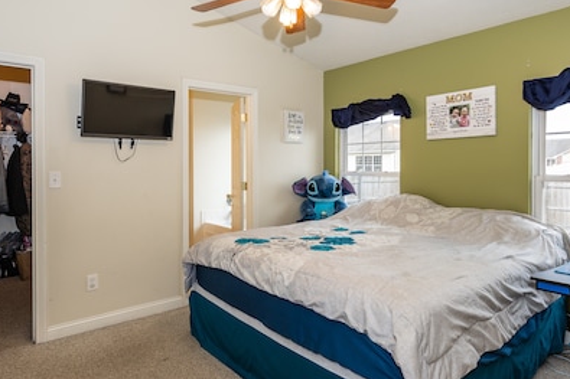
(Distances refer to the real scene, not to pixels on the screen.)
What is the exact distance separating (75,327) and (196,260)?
3.87 ft

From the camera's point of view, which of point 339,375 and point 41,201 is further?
point 41,201

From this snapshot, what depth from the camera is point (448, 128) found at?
368 centimetres

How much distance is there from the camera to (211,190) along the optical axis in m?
5.63

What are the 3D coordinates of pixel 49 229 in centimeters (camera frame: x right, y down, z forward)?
(-172, 30, 302)

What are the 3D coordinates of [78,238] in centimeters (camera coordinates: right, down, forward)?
(-158, 38, 315)

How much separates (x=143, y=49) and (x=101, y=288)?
1.97 m

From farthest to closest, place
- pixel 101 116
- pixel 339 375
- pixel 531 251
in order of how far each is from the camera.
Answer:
pixel 101 116
pixel 531 251
pixel 339 375

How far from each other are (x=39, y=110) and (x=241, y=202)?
1948 mm

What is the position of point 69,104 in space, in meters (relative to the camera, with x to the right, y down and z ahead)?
(-1.59, -0.62, 3.13)

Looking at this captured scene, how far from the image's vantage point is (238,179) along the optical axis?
14.1ft

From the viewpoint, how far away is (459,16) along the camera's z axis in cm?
337

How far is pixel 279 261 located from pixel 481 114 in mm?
2256

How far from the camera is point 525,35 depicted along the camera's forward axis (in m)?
3.23

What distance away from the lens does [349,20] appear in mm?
3731

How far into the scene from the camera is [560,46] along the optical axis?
306cm

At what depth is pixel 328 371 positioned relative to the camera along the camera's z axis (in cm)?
183

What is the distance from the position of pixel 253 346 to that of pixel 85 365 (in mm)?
1165

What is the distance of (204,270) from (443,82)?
2580mm

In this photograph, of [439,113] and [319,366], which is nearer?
[319,366]

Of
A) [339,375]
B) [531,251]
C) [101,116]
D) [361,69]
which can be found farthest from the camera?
[361,69]

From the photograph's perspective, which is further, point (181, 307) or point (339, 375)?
point (181, 307)

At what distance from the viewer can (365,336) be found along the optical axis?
1645 mm
